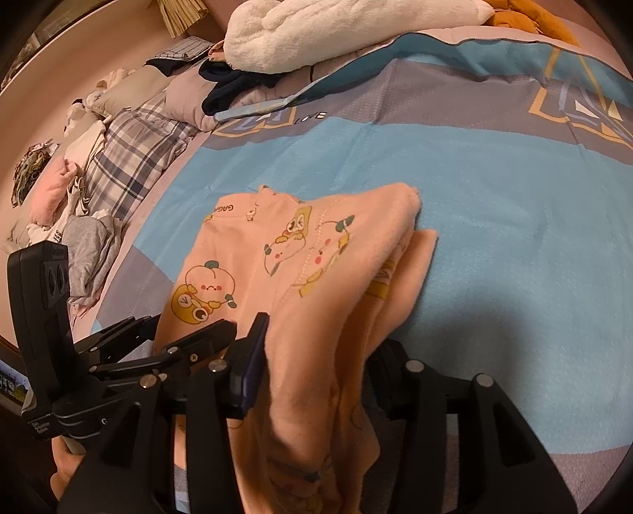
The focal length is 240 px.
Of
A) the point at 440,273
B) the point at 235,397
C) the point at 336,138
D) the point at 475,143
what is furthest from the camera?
the point at 336,138

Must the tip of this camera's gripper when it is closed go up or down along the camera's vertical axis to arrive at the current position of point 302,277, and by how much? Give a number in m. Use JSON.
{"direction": "up", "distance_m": 0.028}

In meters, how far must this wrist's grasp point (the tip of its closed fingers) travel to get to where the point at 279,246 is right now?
0.06

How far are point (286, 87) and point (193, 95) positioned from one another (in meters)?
0.39

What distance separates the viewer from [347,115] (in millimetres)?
251

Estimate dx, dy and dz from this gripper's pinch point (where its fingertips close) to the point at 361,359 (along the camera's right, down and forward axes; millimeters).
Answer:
(17, 5, -36)

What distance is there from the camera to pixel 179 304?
15.1cm

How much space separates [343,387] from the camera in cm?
9.0

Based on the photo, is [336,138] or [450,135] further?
[336,138]

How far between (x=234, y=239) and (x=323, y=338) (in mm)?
119

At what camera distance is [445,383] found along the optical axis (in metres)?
0.07

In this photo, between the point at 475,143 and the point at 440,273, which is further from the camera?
the point at 475,143

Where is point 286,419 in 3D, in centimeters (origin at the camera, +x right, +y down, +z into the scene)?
(-1.1, 5.9, 7.4)

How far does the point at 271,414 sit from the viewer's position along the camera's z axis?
0.08m

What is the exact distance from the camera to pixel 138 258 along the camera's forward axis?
13.22 inches

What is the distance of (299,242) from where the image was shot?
5.51 inches

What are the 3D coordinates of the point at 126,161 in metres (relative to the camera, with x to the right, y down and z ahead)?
(-0.594, -0.300, 0.532)

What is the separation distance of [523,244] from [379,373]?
118 millimetres

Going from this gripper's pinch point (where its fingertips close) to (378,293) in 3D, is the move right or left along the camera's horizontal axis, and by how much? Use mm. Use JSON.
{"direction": "right", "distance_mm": 27}

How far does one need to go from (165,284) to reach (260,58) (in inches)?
16.42

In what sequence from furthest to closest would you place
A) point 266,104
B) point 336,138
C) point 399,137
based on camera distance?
1. point 266,104
2. point 336,138
3. point 399,137

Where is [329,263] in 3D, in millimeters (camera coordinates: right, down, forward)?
(5, 2, 110)

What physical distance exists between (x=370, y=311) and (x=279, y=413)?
0.06 metres

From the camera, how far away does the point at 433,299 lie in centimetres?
12.1

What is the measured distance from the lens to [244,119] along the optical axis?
1.548 feet

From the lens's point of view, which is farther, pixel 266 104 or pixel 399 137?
pixel 266 104

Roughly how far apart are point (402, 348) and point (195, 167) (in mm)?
485
